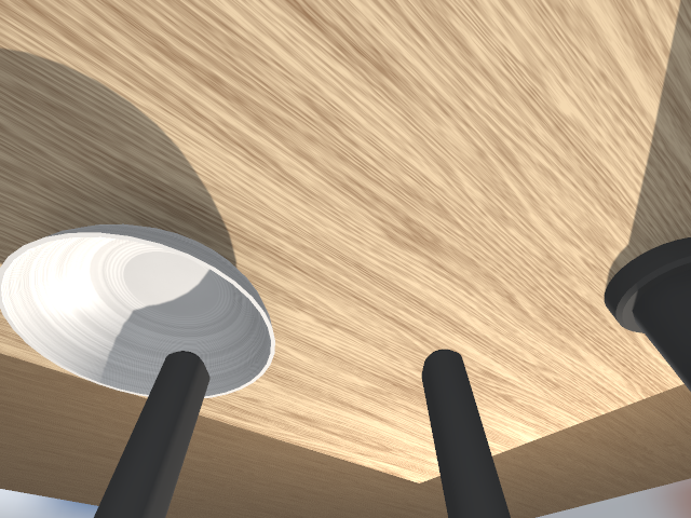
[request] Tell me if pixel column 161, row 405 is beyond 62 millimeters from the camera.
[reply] Yes.
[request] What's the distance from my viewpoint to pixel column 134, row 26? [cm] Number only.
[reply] 17.0
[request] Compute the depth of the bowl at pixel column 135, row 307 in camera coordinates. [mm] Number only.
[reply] 292
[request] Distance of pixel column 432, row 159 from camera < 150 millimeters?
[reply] No.
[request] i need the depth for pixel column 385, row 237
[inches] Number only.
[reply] 10.0
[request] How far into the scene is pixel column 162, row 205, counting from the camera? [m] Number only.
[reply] 0.235
